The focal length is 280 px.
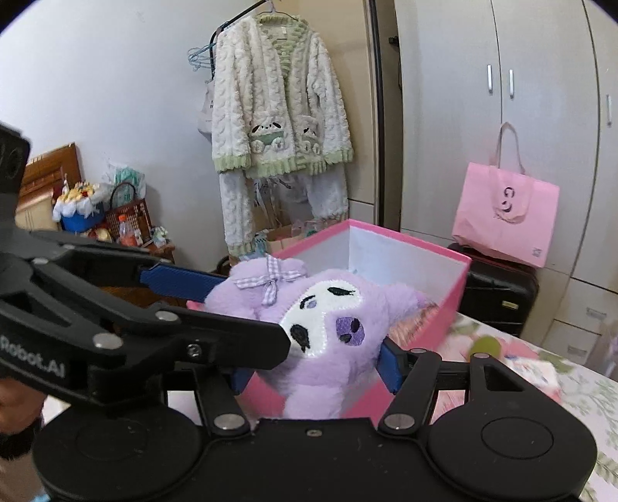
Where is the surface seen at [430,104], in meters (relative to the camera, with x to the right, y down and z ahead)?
(0.395, -0.575, 0.793)

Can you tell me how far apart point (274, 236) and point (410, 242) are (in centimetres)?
97.5

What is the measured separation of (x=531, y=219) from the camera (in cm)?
65.1

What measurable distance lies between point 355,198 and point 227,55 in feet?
2.757

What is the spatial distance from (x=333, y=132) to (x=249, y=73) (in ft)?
1.321

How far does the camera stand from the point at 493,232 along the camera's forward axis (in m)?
0.731

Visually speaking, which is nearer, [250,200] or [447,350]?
[447,350]

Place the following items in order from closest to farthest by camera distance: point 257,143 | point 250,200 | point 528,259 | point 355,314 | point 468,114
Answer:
1. point 355,314
2. point 528,259
3. point 468,114
4. point 257,143
5. point 250,200

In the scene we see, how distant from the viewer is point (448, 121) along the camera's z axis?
78.4 cm

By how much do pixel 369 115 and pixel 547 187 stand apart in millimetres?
751

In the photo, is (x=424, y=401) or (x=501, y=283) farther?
(x=501, y=283)

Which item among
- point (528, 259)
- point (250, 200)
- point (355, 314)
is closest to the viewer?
point (355, 314)

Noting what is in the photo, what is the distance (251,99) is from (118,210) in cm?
78.4

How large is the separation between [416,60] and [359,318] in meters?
1.022

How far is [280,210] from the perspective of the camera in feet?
5.457

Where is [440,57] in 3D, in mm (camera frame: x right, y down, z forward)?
(419, -714, 678)

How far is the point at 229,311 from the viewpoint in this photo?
138 mm

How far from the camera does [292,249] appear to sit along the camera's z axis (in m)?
0.380

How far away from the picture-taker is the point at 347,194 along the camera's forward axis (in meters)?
1.307

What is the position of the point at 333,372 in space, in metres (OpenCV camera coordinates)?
(0.008, 0.040, 0.112)

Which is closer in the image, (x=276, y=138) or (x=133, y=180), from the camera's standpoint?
(x=276, y=138)

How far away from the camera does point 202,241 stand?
156.7 cm

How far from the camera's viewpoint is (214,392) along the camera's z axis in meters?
0.070
